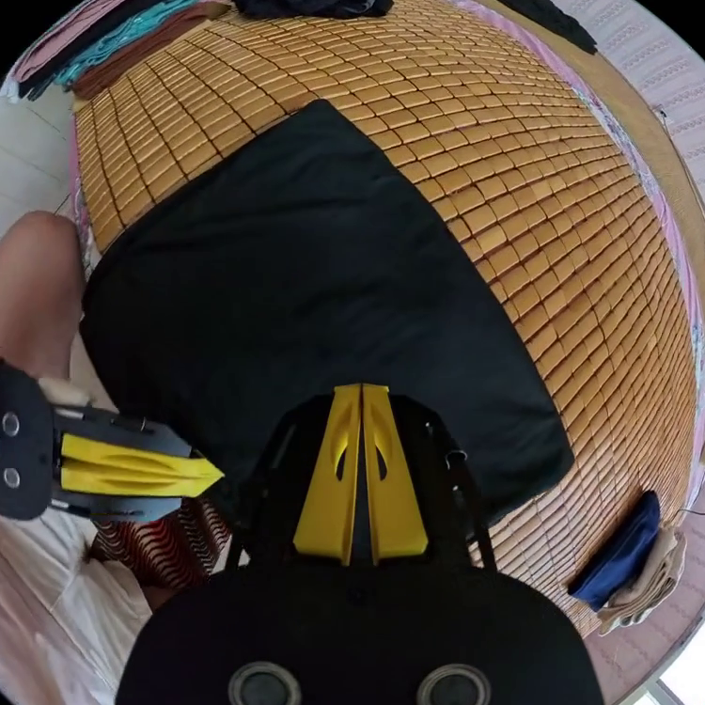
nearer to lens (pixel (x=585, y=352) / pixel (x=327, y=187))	pixel (x=327, y=187)
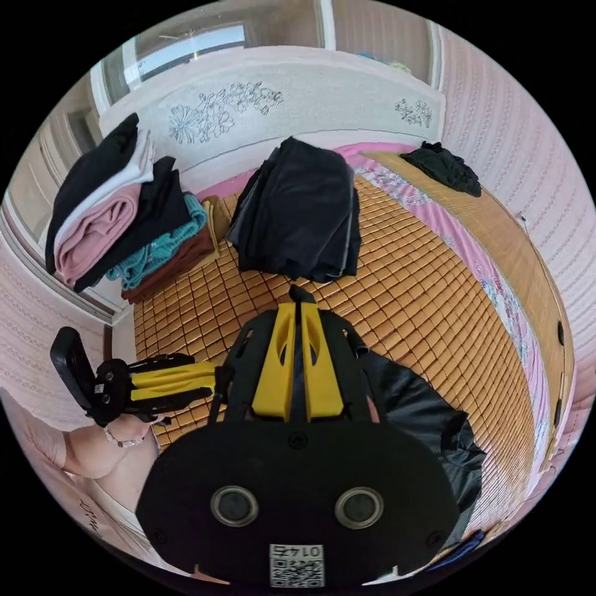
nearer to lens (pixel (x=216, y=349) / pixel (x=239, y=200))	pixel (x=216, y=349)
